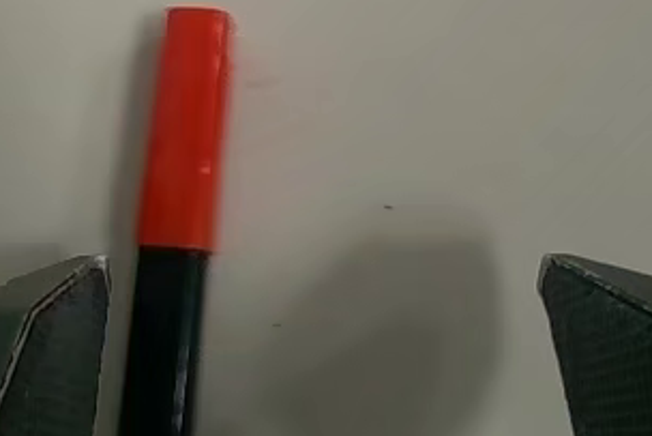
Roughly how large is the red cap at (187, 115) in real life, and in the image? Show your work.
True size ≈ 3.3 cm
Opposite edges: (174, 247), (198, 7)
Size in the image = √((198 - 174)² + (247 - 7)²) = 241 px
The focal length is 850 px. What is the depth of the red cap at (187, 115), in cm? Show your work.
Depth = focal length · true size / size in the image = 850 · 3.3 / 241 = 11.6 cm
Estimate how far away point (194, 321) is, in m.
0.11
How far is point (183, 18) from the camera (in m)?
0.12
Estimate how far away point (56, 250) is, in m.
0.12
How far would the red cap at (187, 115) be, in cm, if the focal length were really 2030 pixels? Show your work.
Depth = focal length · true size / size in the image = 2030 · 3.3 / 241 = 27.8 cm
